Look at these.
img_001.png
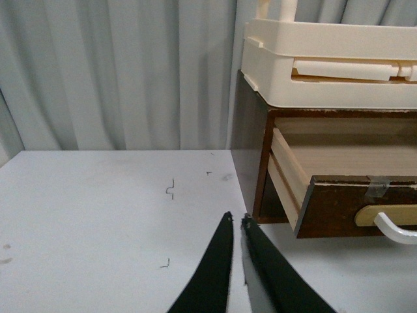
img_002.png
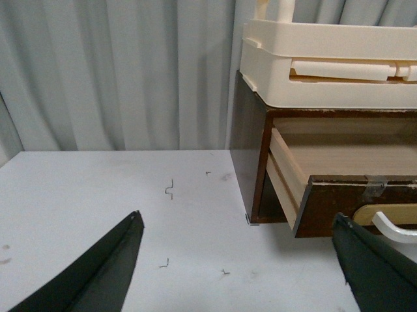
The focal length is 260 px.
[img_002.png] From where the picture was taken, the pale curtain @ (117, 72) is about 57.6 centimeters away.
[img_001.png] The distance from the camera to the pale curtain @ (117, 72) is 57.4 centimeters.
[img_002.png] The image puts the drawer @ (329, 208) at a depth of 25.8 centimeters.
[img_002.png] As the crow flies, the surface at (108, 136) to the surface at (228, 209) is 37.5 centimeters.
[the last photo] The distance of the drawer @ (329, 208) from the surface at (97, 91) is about 55.2 centimeters.
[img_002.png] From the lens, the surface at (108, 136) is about 67.0 centimeters away.
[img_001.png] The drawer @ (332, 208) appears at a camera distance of 25.8 centimeters.
